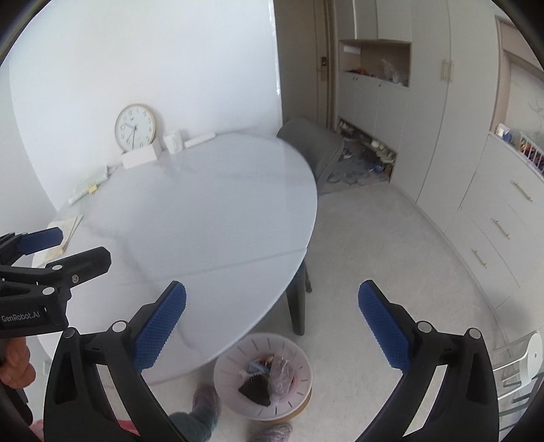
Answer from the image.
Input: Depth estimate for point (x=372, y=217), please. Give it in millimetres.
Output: 1479 millimetres.
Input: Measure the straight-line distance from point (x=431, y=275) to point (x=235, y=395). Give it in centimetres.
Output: 132.6 centimetres.
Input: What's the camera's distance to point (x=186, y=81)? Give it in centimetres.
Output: 73.1 centimetres.
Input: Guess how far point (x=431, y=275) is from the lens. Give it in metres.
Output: 1.060 metres.
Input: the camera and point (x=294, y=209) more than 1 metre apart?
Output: No.
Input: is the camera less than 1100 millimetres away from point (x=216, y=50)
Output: Yes.
